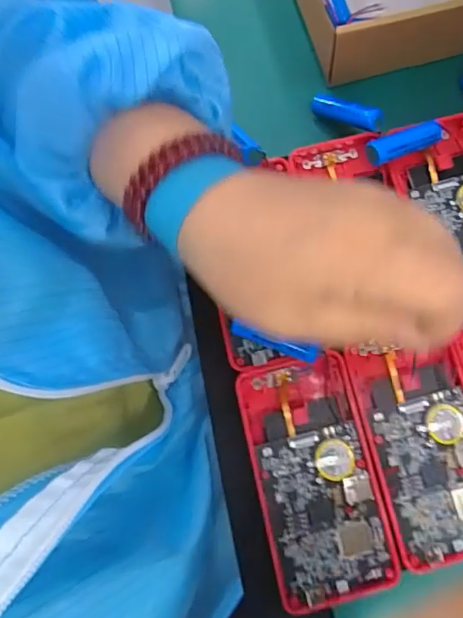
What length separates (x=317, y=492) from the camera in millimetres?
280

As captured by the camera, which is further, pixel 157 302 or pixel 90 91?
pixel 157 302

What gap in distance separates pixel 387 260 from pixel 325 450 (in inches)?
5.59

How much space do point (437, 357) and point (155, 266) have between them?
7.03 inches

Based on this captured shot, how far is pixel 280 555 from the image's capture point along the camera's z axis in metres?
0.279

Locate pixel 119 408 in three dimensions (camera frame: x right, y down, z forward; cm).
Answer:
(-5.4, 4.9, 27.7)

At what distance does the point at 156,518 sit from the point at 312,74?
288 millimetres

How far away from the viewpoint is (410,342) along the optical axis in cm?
19.5

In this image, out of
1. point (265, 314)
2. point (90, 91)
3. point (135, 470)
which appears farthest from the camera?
point (135, 470)

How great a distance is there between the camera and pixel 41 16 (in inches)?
9.41

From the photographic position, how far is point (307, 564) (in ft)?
0.905

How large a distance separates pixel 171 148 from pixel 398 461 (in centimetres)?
19.9

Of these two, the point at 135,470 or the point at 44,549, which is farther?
the point at 135,470

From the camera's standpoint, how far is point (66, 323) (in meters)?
0.244

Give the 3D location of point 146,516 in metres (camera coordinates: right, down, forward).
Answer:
(-0.036, 0.094, 0.254)

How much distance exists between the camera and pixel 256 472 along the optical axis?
0.944 ft

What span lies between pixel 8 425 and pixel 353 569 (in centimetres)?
18.1

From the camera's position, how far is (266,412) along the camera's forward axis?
0.295 metres

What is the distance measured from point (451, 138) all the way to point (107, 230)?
0.712 ft

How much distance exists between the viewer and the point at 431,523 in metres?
0.271

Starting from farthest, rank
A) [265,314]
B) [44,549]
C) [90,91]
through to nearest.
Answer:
[90,91] → [265,314] → [44,549]

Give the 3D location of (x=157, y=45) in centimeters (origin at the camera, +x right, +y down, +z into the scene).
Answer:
(-3.1, -11.3, 22.0)
